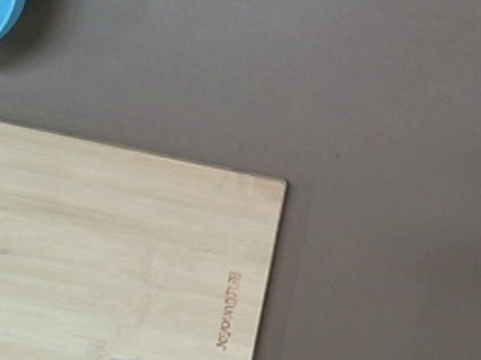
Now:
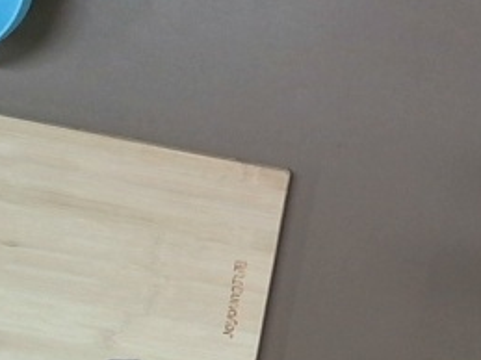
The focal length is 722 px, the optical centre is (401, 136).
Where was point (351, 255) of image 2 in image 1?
[348, 267]
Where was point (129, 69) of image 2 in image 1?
[123, 75]
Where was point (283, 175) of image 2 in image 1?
[279, 185]
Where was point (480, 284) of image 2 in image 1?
[478, 299]
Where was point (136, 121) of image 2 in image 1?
[130, 128]
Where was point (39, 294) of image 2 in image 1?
[30, 302]
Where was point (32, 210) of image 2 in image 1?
[23, 217]
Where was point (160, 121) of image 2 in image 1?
[154, 128]
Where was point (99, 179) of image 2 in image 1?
[91, 186]
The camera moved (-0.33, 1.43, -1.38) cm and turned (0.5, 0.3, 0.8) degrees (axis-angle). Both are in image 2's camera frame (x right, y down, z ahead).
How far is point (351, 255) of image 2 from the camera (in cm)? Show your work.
Same point in image 1: (348, 267)
Lens distortion: small
With the camera's turn undone = (348, 267) rotated by (-0.5, -0.3, -0.8) degrees = (346, 274)
Disparity in y = 274 - 255 = 19 px
Pixels from centre = 274 - 136 = 138 px
Depth = (focal length · move down - pixels from centre · move ahead) / disparity = (722 · 1.43 - 138 · (-1.38)) / 19 = (1032.46 - (-190.44)) / 19 = 1222.9 / 19 = 64.4 cm
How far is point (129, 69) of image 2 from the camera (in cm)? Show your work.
Same point in image 1: (123, 75)
Lens distortion: small
With the camera's turn undone = (123, 75) rotated by (-0.5, -0.3, -0.8) degrees = (118, 85)
Disparity in y = 85 - 69 = 16 px
Pixels from centre = 85 - 136 = -51 px
Depth = (focal length · move down - pixels from centre · move ahead) / disparity = (722 · 1.43 - (-51) · (-1.38)) / 16 = (1032.46 - 70.38) / 16 = 962.08 / 16 = 60.1 cm
